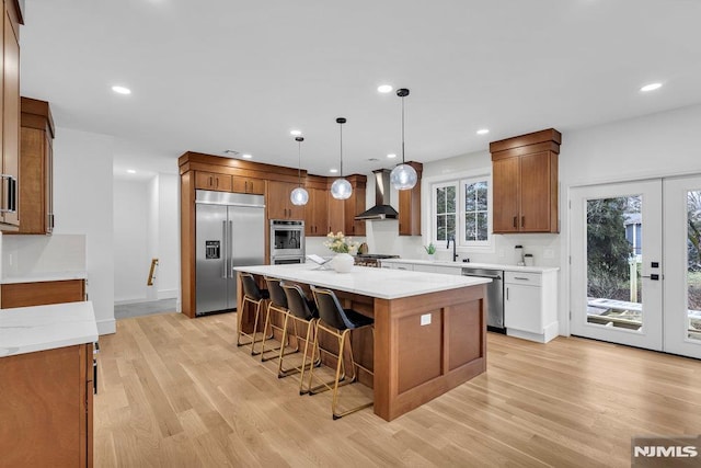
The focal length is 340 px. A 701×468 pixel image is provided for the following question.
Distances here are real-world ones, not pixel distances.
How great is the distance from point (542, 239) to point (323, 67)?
370 centimetres

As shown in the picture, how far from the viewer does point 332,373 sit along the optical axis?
3.27m

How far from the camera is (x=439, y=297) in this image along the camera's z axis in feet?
9.20

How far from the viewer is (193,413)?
99.5 inches

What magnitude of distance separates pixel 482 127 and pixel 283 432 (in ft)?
12.8

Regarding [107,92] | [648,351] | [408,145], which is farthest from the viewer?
[408,145]

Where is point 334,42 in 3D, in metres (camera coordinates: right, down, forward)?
(-0.11, -1.35, 2.42)

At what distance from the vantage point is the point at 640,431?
228 cm

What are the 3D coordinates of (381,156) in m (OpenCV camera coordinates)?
(0.52, -1.31, 5.76)

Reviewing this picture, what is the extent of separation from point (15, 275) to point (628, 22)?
6020mm

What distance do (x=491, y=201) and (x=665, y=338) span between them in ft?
8.50

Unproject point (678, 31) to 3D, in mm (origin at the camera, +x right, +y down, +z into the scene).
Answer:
(2195, -1356, 2293)

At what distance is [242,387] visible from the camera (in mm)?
2953

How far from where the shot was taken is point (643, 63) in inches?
106

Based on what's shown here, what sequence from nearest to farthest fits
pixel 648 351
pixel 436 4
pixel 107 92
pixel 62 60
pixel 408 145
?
pixel 436 4, pixel 62 60, pixel 107 92, pixel 648 351, pixel 408 145

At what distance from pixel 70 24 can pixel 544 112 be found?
423 cm

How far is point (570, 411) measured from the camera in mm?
2529

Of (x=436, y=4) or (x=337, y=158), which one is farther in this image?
(x=337, y=158)

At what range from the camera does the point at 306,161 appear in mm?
6102

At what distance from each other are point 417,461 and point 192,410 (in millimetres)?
1686

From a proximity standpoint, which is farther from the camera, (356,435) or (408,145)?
(408,145)

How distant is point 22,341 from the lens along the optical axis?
1383mm

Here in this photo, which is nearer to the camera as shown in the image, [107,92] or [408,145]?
[107,92]
